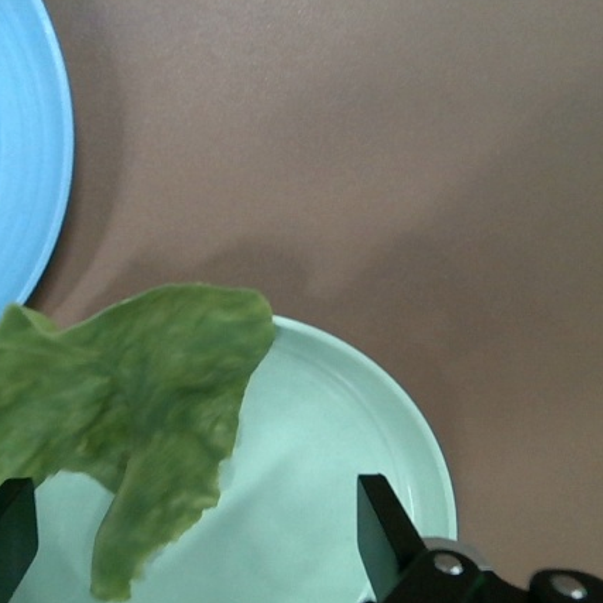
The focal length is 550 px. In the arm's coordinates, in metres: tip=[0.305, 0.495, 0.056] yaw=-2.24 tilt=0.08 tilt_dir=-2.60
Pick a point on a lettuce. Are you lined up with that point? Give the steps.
Lettuce: at (124, 397)
Where the gripper would land: (195, 435)
Gap right in the picture ~ -0.024 m
Gap up in the picture ~ 0.017 m
Picture right, in the arm's axes = (cos(yaw), sin(yaw)) = (cos(-2.24), sin(-2.24)) = (-0.620, -0.784)
Picture up, in the arm's axes = (-sin(yaw), cos(yaw)) = (0.784, -0.620)
Move = gap right * picture right + gap up * picture up = -0.024 * (-0.620, -0.784) + 0.017 * (0.784, -0.620) = (0.028, 0.008) m
New position = tip + move = (0.305, 0.495) + (0.028, 0.008) = (0.333, 0.503) m
Length of the move = sqrt(0.028**2 + 0.008**2) = 0.029 m
Lined up (within 0.02 m)? 0.029 >= 0.02, so no
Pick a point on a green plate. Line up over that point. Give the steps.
Green plate: at (325, 418)
Where the gripper would land: (195, 435)
Gap right in the picture ~ 0.050 m
Gap up in the picture ~ 0.000 m
Picture right, in the arm's axes = (cos(yaw), sin(yaw)) = (cos(-2.24), sin(-2.24)) = (-0.620, -0.784)
Picture up, in the arm's axes = (-sin(yaw), cos(yaw)) = (0.784, -0.620)
Move = gap right * picture right + gap up * picture up = 0.050 * (-0.620, -0.784) + 0.000 * (0.784, -0.620) = (-0.031, -0.039) m
New position = tip + move = (0.305, 0.495) + (-0.031, -0.039) = (0.274, 0.456) m
Length of the move = sqrt((-0.031)**2 + (-0.039)**2) = 0.050 m
Lined up before the move (within 0.02 m)? 0.050 >= 0.02, so no
